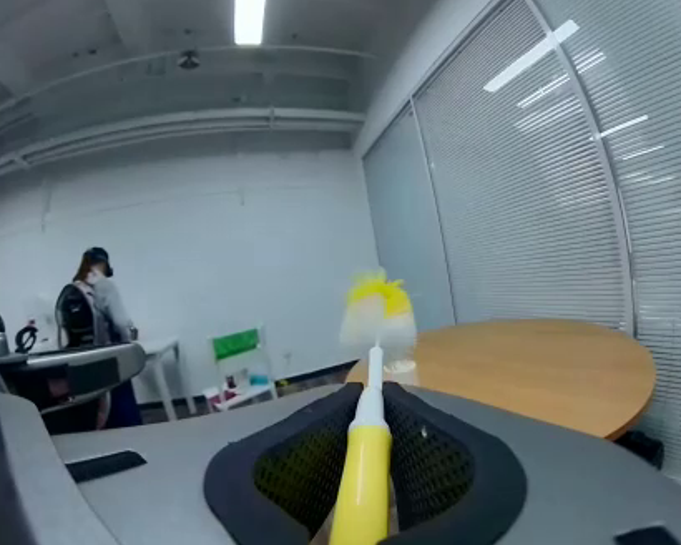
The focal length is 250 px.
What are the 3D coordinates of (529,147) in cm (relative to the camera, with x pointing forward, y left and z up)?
(88.6, -85.6, 58.1)

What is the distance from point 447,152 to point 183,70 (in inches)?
102.02

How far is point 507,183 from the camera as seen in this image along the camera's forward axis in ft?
3.43

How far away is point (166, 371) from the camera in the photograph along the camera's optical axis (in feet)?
7.34

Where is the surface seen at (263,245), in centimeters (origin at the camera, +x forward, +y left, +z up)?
(257.3, 80.4, 28.0)

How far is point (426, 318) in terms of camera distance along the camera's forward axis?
191.7cm

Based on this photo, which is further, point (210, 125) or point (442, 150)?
point (210, 125)

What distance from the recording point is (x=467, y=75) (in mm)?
1100

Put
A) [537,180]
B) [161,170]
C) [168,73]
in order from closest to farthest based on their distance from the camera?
1. [537,180]
2. [168,73]
3. [161,170]

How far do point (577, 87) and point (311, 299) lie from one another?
2.60 m

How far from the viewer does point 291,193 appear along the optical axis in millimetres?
2667

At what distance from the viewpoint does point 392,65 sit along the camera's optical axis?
1741 mm

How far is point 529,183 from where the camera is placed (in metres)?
0.93

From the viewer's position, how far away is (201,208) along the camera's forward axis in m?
2.46

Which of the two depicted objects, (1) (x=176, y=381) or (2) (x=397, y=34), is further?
(1) (x=176, y=381)

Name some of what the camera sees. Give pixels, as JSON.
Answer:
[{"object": "brush", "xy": [362, 481]}]

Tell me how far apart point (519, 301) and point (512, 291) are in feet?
0.21

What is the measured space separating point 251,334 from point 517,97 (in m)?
1.93
